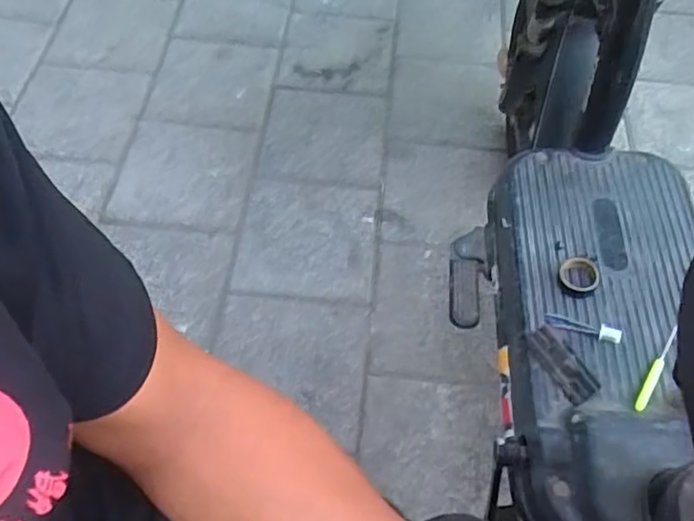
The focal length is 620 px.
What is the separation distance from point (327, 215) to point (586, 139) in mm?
422

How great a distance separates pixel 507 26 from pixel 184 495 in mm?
853

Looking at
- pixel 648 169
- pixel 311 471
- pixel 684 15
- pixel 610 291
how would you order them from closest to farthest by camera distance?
pixel 311 471
pixel 610 291
pixel 648 169
pixel 684 15

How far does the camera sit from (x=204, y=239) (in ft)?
3.43

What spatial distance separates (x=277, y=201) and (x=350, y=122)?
0.19 metres

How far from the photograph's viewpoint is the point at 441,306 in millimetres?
962

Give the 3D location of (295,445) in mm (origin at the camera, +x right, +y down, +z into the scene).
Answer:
(-29, 106, 357)

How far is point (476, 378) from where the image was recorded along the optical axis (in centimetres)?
90.8

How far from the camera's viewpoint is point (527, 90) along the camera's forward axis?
3.197ft

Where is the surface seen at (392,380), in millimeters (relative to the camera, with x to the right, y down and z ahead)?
(66, 176, 914)

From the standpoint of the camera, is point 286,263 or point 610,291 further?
point 286,263

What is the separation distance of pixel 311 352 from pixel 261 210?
25.3 cm

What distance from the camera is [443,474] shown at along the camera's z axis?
0.84 metres

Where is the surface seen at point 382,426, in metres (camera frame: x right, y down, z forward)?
(0.051, 0.237, 0.889)

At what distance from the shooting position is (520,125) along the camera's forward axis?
1.01 meters

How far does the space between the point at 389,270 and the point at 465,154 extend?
0.831ft

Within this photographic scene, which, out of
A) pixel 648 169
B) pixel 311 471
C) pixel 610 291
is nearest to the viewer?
pixel 311 471

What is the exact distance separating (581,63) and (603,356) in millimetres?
364

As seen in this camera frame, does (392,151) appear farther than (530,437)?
Yes

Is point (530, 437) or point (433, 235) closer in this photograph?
point (530, 437)

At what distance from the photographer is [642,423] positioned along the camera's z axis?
57.0 cm

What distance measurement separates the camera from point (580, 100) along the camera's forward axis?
0.78m

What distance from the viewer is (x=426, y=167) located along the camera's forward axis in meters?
1.05
